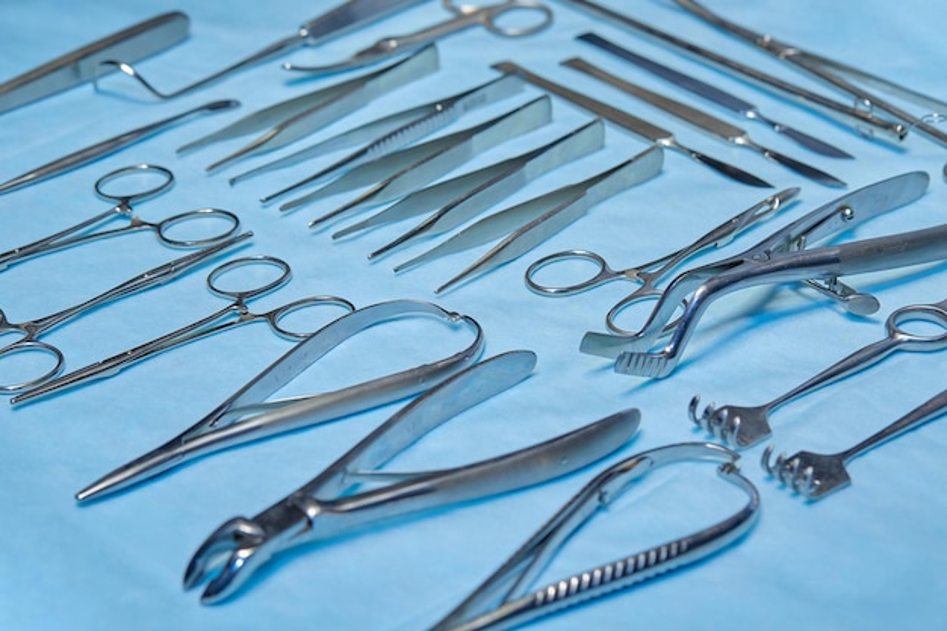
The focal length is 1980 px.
At what distance from the camera does the surgical instrument at (403, 488) appear (m)?
Answer: 0.657
what depth is the straight metal instrument at (704, 121) at
Use m.
Answer: 0.895
How far back from the lens is point (64, 109) (m)?
Answer: 0.946
Range to point (598, 38) (m)?
Answer: 0.978
How far do you reckon the surgical instrument at (403, 488) is from the straight metal instrument at (704, 121) (m)?
Answer: 0.306
Please tell me the depth of point (543, 174) as seen from the camera. Use m.
Answer: 0.867
